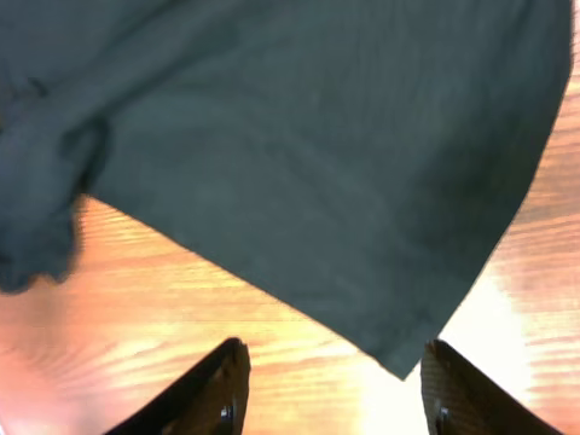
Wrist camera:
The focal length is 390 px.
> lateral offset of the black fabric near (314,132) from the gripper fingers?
Left: 0.014 meters.
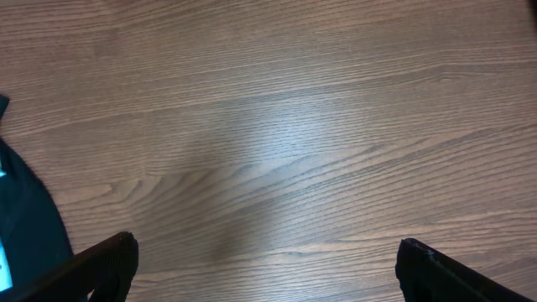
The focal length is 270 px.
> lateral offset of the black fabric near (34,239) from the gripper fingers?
Left: 0.299 meters.
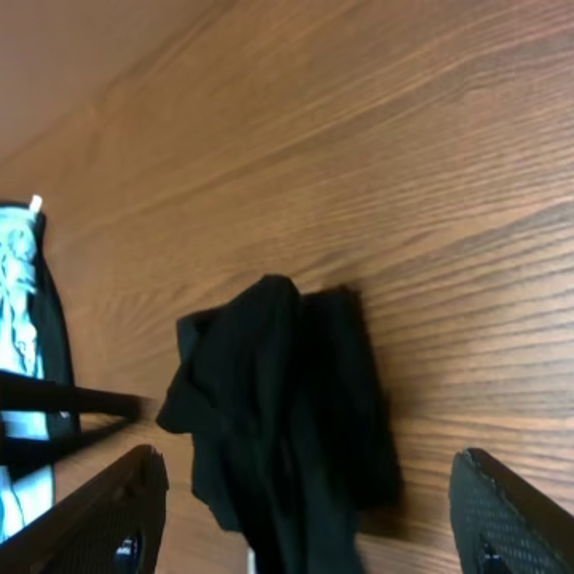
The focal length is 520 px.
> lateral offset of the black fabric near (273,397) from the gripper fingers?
Left: 0.021 meters.
